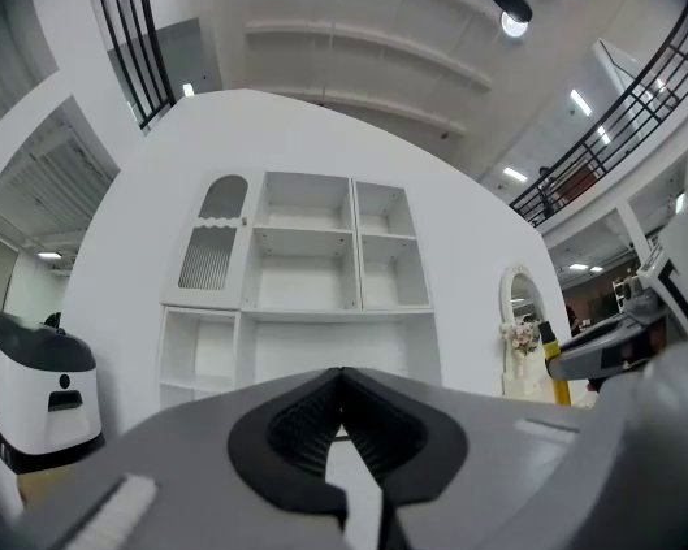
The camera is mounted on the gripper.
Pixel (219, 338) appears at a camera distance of 742 mm.
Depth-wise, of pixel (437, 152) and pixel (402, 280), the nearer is pixel (402, 280).
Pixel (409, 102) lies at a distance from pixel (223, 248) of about 5256 mm.
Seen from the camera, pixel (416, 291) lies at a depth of 807 mm.
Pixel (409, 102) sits 3540 mm from the camera.
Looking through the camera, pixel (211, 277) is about 583 mm away.
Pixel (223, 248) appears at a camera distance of 624 mm.
